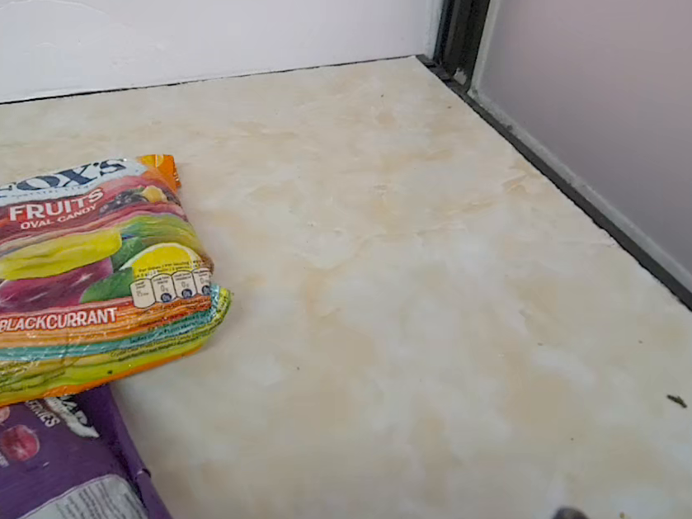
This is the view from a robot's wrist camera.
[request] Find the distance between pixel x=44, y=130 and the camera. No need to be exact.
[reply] Estimated at 36 centimeters.
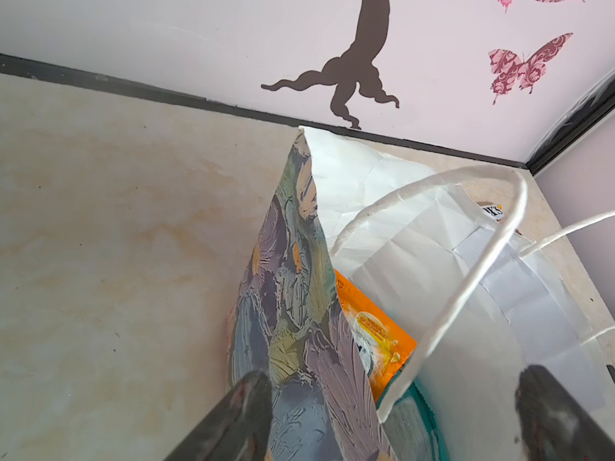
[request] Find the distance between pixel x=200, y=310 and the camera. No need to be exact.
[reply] Estimated at 41 centimeters.
